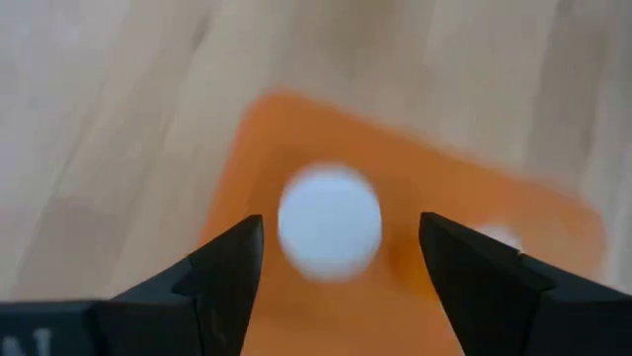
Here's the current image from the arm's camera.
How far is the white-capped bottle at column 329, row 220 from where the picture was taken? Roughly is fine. Its depth is about 5 inches.
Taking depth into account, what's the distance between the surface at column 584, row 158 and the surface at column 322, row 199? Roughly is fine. Around 9 inches.
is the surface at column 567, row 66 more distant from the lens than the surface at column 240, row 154 Yes
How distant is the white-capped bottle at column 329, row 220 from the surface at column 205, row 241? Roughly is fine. 4 inches
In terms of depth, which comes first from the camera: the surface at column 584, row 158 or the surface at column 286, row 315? It looks like the surface at column 286, row 315 is nearer.
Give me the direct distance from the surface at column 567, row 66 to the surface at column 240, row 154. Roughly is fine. About 10 inches, straight-line.
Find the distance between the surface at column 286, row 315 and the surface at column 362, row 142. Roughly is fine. Looks like 5 inches.
